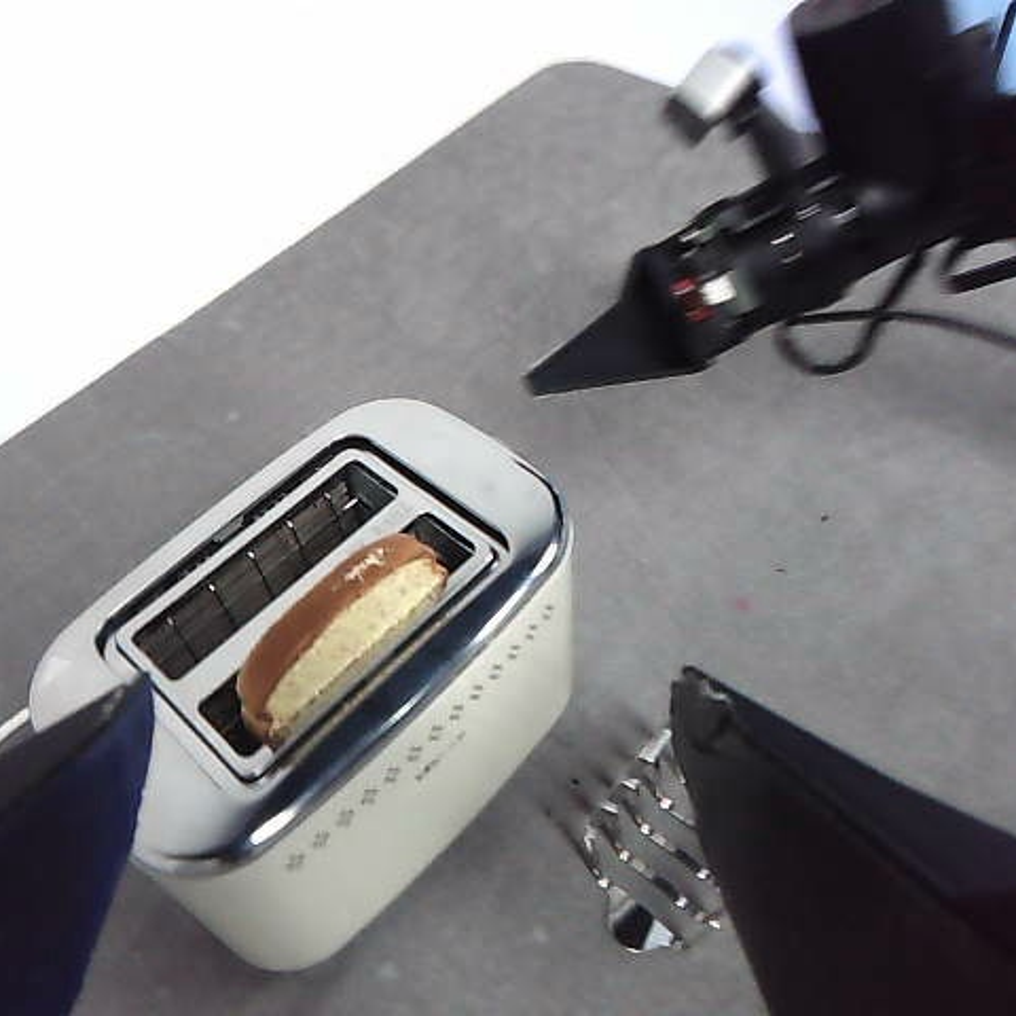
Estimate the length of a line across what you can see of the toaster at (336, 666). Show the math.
True span: about 21.7 cm
Edges: (198, 519), (477, 815)
Span in the image = sqrt((477 - 198)^2 + (815 - 519)^2) = 407 px
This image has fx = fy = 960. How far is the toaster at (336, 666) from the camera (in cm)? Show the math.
Depth = focal length * true span / span in the image = 960 * 21.7 / 407 = 51.2 cm
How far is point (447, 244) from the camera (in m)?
0.874
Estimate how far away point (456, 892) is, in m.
0.526
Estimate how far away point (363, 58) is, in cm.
86.5
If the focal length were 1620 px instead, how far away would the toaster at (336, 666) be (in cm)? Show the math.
Depth = focal length * true span / span in the image = 1620 * 21.7 / 407 = 86.4 cm
